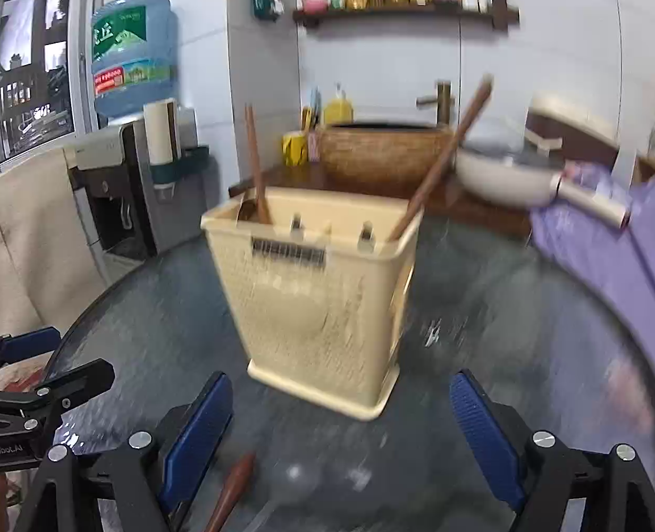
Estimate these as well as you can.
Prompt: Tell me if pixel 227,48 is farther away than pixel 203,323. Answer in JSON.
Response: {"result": true}

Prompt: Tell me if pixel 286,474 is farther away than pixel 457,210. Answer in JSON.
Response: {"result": false}

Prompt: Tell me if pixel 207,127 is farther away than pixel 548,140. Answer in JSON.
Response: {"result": true}

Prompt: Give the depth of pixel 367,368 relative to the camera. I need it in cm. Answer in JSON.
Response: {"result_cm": 21.4}

